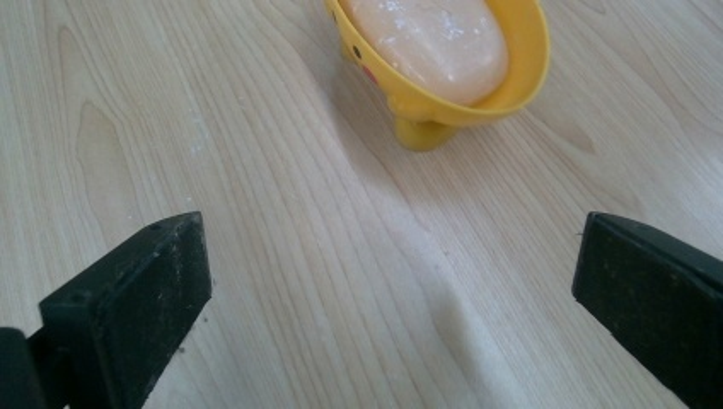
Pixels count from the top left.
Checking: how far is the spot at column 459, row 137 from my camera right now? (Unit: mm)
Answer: Maybe 189 millimetres.
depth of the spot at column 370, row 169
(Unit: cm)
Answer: It's about 18.4 centimetres away.
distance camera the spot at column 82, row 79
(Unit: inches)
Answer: Around 8.1 inches.
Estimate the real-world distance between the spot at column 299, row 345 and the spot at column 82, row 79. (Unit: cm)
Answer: The distance is about 19.1 centimetres.
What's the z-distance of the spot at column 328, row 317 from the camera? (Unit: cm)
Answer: It's roughly 16.2 centimetres from the lens.
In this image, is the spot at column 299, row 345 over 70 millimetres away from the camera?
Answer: yes
